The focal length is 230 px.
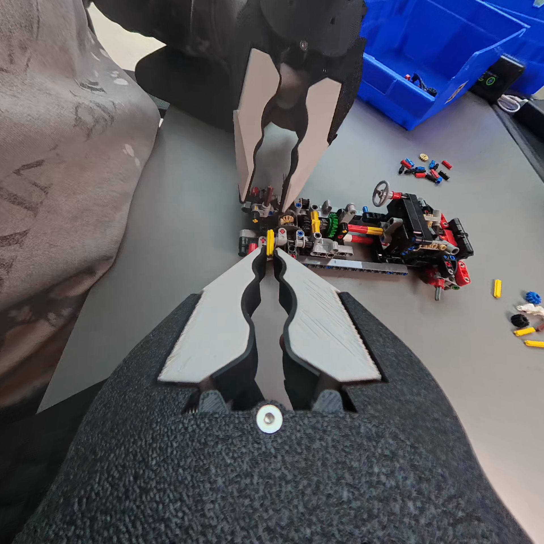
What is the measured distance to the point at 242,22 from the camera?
6.15 inches

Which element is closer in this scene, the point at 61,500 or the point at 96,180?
the point at 61,500

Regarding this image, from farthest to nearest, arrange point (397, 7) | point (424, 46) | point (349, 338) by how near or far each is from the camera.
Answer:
point (424, 46), point (397, 7), point (349, 338)

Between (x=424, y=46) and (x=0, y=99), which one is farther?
(x=424, y=46)

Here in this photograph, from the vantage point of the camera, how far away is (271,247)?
0.476 feet

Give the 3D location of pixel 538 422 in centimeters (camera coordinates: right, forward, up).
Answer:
(22.3, 19.1, -12.6)

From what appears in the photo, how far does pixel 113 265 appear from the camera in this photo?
0.186 metres

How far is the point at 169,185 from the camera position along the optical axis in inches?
9.14

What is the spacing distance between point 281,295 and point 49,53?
0.682ft

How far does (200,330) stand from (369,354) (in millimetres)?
56

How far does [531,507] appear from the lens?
16.3 cm

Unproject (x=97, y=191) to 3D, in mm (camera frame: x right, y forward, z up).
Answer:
(-131, 171, 60)

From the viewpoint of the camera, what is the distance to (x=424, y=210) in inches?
8.85

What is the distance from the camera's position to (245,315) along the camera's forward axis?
8.5 centimetres

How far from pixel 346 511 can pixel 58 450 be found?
15.5 cm

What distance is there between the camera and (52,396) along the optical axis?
142mm

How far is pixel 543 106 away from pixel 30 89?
0.774 m
